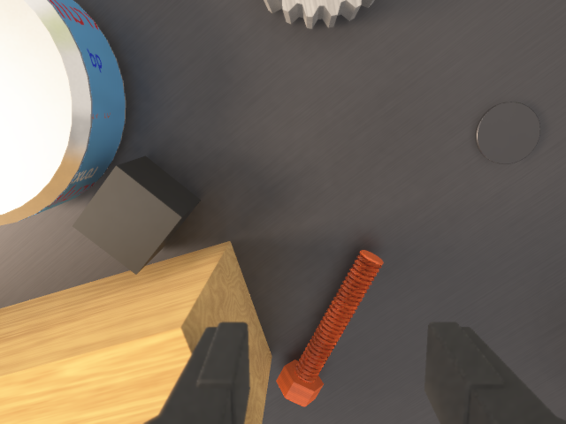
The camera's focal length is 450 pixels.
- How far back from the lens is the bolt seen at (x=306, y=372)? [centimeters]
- 17.8 cm
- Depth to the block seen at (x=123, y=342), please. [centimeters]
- 11.3 cm
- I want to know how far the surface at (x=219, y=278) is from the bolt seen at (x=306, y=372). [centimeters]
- 5.7 cm
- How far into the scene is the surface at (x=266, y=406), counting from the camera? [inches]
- 7.7 in
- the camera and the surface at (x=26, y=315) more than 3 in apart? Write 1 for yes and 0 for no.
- 1
